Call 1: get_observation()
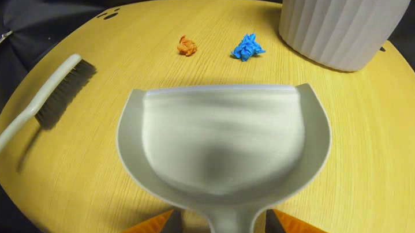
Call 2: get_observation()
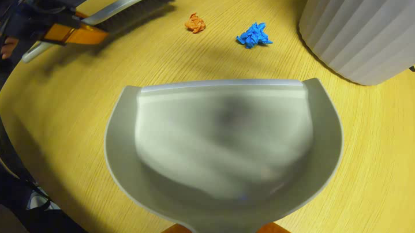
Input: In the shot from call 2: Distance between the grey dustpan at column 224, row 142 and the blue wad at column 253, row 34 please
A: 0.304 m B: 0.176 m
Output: B: 0.176 m
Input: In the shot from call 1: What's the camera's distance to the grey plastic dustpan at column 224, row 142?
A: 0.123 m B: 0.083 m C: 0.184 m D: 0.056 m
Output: C: 0.184 m
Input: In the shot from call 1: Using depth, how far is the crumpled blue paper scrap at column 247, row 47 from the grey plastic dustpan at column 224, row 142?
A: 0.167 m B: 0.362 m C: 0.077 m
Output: A: 0.167 m
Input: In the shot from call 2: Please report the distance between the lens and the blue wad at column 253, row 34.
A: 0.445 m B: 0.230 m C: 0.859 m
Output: B: 0.230 m
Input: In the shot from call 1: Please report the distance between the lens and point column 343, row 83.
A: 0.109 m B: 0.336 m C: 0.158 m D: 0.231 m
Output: D: 0.231 m
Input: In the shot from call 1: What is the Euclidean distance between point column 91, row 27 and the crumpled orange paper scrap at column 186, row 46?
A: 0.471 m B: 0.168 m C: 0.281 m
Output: A: 0.471 m
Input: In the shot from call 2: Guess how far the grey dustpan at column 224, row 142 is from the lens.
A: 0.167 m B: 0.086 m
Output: A: 0.167 m
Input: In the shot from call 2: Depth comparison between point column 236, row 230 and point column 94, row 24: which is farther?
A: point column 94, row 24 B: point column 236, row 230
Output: A: point column 94, row 24
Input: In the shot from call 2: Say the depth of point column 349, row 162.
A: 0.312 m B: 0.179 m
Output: B: 0.179 m
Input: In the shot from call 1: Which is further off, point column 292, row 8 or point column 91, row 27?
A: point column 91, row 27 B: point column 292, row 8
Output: A: point column 91, row 27
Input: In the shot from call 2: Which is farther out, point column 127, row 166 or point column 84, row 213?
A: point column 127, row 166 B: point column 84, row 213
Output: B: point column 84, row 213
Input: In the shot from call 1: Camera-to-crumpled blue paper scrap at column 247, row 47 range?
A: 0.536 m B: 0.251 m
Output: B: 0.251 m
